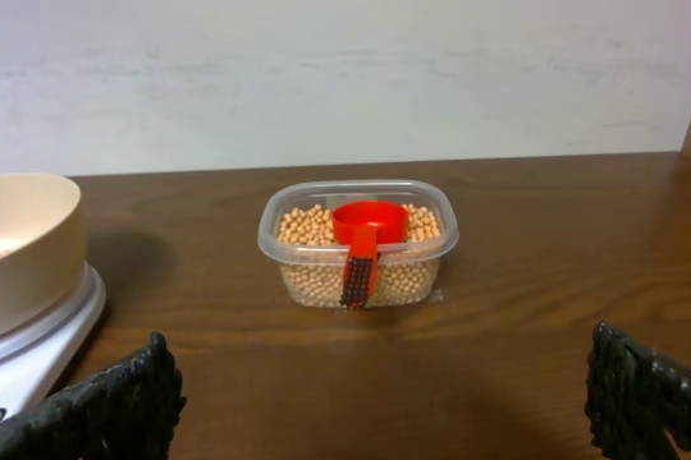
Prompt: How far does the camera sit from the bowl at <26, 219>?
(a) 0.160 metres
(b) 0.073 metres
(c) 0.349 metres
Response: (c)

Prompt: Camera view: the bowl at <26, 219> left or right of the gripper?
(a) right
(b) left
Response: (b)

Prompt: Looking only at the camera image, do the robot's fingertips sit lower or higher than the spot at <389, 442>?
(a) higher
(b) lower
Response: (a)

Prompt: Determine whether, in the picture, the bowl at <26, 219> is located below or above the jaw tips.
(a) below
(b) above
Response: (b)

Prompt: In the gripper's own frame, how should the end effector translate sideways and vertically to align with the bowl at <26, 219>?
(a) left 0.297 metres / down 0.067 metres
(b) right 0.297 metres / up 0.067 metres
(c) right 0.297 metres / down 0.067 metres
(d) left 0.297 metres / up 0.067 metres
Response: (a)

